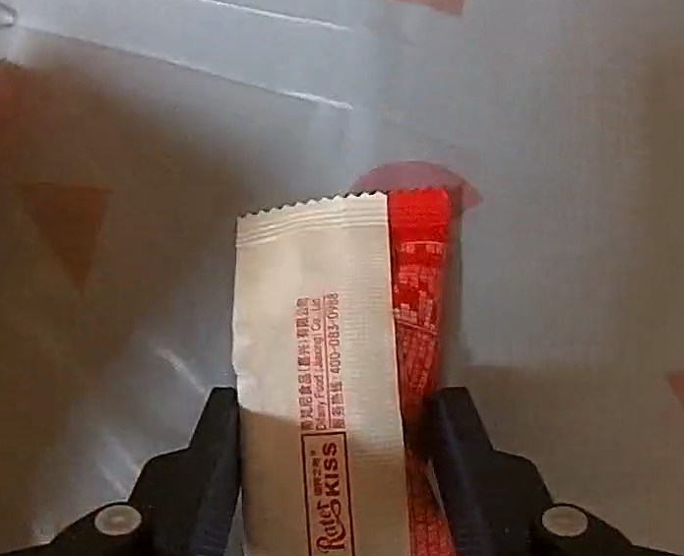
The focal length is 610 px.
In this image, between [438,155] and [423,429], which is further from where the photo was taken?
[438,155]

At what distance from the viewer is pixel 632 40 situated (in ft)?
0.455

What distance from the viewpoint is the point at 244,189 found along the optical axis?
0.134 m

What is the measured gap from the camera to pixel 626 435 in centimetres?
11.9

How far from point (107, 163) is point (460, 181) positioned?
83mm

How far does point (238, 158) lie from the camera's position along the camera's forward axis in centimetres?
13.6

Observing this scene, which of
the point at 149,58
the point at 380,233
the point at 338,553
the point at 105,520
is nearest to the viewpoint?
the point at 105,520

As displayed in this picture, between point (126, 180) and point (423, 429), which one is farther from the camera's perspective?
point (126, 180)

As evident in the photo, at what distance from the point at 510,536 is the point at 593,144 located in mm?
95

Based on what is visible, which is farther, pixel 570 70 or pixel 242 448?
pixel 570 70

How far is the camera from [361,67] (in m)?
0.139

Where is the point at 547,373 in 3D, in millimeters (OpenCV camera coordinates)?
(44, 21, 123)

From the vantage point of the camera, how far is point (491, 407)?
4.79 inches

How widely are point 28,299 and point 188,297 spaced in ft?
0.135

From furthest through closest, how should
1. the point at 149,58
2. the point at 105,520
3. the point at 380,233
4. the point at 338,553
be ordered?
the point at 149,58 → the point at 380,233 → the point at 338,553 → the point at 105,520

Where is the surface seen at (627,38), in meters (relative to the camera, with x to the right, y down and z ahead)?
(0.076, -0.062, 0.139)

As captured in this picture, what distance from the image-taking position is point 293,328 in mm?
112

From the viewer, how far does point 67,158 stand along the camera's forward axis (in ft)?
0.452

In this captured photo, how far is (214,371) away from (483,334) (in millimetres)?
57

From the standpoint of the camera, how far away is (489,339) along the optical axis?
0.125 meters

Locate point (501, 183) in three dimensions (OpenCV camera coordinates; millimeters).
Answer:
(36, -21, 132)

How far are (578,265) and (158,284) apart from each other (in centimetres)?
9.3

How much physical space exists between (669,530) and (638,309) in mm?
52
